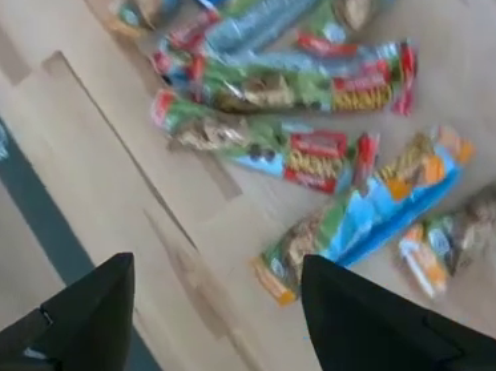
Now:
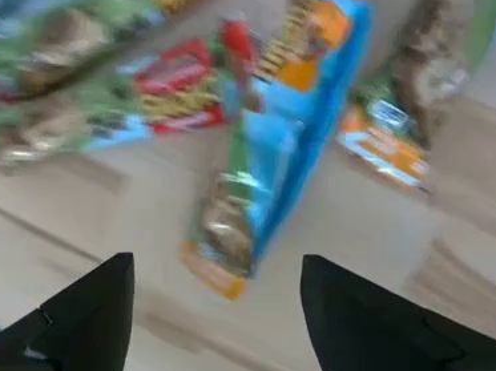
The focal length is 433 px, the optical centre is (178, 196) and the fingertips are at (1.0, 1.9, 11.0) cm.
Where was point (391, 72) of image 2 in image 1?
[453, 217]
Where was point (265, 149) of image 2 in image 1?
[351, 222]
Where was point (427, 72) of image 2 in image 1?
[475, 229]
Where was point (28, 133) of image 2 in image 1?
[209, 130]
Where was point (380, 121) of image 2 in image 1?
[431, 243]
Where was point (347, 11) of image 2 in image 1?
[447, 167]
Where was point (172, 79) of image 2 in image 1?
[316, 148]
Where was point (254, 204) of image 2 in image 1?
[327, 253]
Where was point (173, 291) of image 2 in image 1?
[228, 283]
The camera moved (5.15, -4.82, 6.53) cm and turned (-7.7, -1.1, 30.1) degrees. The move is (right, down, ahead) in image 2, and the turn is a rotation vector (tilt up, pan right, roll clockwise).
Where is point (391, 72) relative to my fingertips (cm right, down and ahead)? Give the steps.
In image 1: (453, 217)
Lens distortion: small
Corrected for the turn = (453, 217) rotated by (7.7, 1.1, -30.1) degrees = (429, 13)
Shift in y = 13 - 72 = -59 px
Pixels from centre = 13 - 196 = -183 px
Depth = (focal length * move down - pixels from centre * move ahead) / shift = (433 * (-4.82) - (-183) * 6.53) / (-59) = (-2087.06 - (-1194.99)) / (-59) = -892.07 / (-59) = 15.1 cm
Right of the camera = (x - centre x) * depth / focal length = (391 - 178) * 15.1 / 433 = 7.4 cm
Down from the camera = (y - centre y) * depth / focal length = (72 - 196) * 15.1 / 433 = -4.3 cm
From the fingertips = (right, down, depth) - fingertips = (7.4, -4.3, 15.1) - (1.0, 1.9, 11.0) = (6.4, -6.2, 4.1) cm
Would the fingertips close on that exact spot? no
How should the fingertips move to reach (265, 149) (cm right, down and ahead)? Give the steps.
In image 1: (351, 222)
Lens distortion: small
Corrected for the turn = (351, 222) rotated by (7.7, 1.1, -30.1) degrees = (337, 72)
Shift in y = 72 - 149 = -77 px
Pixels from centre = 72 - 196 = -124 px
Depth = (focal length * move down - pixels from centre * move ahead) / shift = (433 * (-4.82) - (-124) * 6.53) / (-77) = (-2087.06 - (-809.72)) / (-77) = -1277.34 / (-77) = 16.6 cm
Right of the camera = (x - centre x) * depth / focal length = (265 - 178) * 16.6 / 433 = 3.3 cm
Down from the camera = (y - centre y) * depth / focal length = (149 - 196) * 16.6 / 433 = -1.8 cm
From the fingertips = (right, down, depth) - fingertips = (3.3, -1.8, 16.6) - (1.0, 1.9, 11.0) = (2.3, -3.7, 5.6) cm
Would the fingertips close on that exact spot? no
